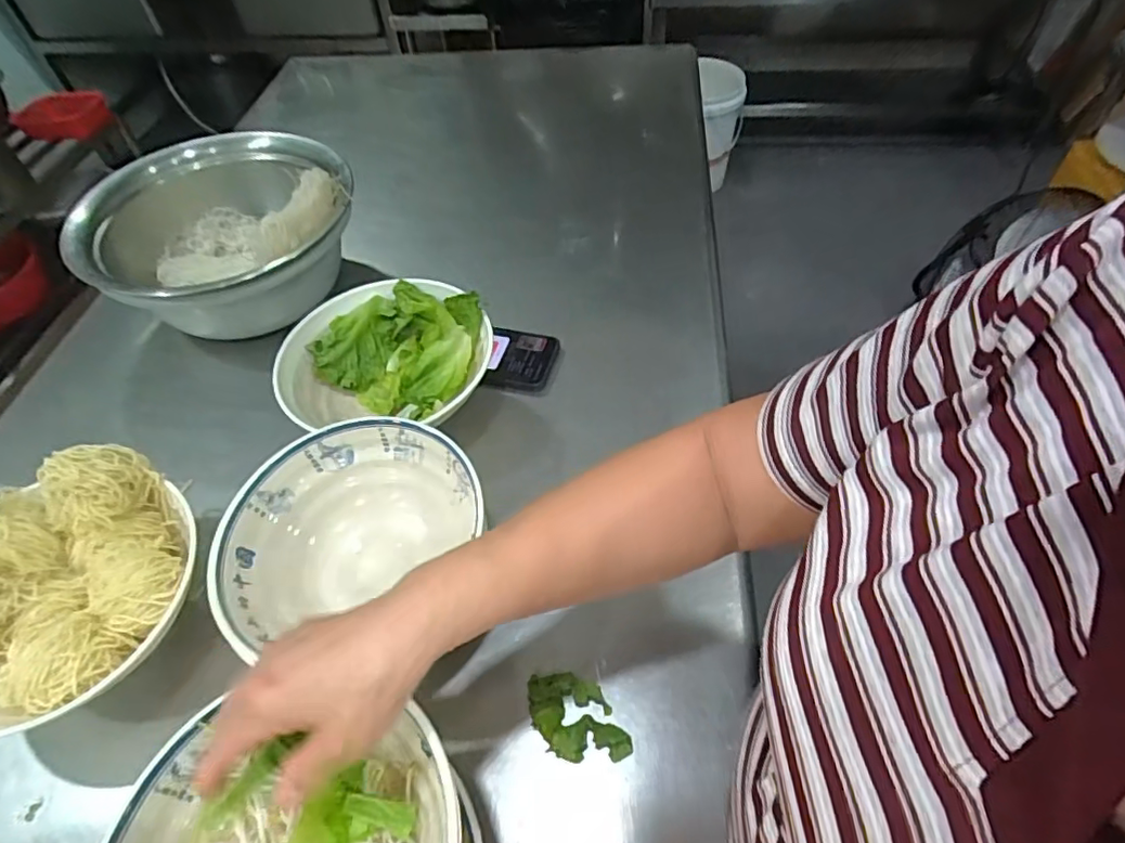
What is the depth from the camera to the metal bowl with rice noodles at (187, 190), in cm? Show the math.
Edge pixels: (59, 236), (342, 236)
Real size parallel to the image plane ≈ 36.1 cm
Apparent size = 342 - 59 = 283 px
Focal length ≈ 610 px
Distance = focal length × real size / apparent size = 610 × 36.1 / 283 = 77.8 cm
